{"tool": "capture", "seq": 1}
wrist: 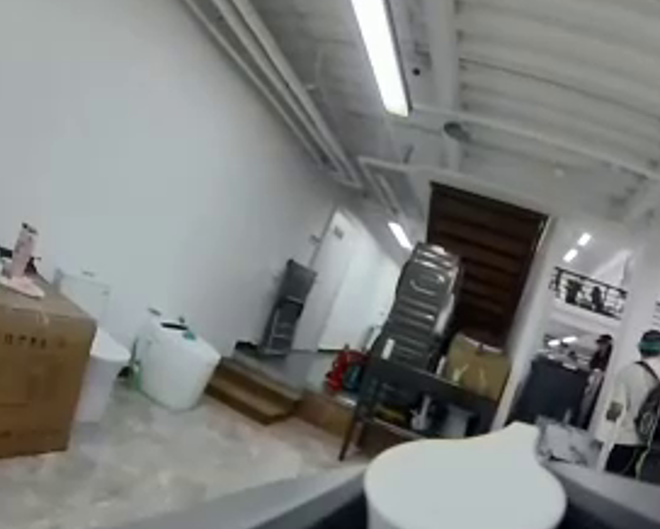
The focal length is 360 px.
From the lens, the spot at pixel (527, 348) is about 2.93 m away.
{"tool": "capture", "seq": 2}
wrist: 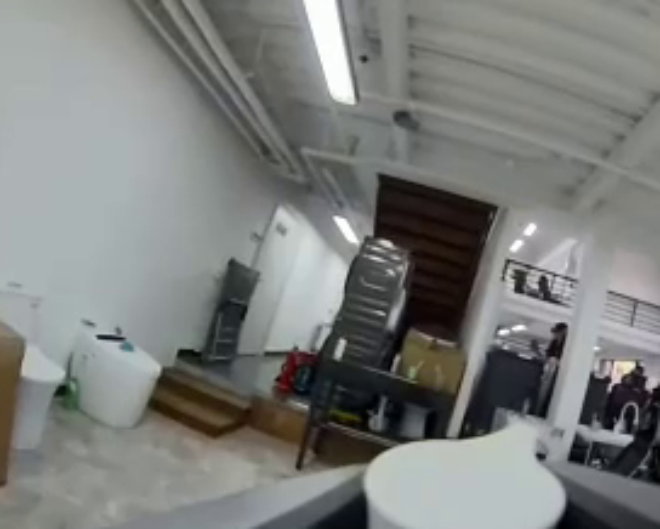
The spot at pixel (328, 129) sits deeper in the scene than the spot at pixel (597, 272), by 0.95 m.
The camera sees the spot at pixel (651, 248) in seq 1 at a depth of 2.40 m.
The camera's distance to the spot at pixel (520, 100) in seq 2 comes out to 2.12 m.
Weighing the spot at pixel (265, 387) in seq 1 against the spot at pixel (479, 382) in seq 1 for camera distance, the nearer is the spot at pixel (479, 382) in seq 1.
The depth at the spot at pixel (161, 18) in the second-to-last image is 2.10 m.
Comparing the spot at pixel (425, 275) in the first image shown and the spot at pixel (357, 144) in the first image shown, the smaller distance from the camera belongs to the spot at pixel (425, 275) in the first image shown.
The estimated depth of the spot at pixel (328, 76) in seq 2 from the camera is 2.21 m.
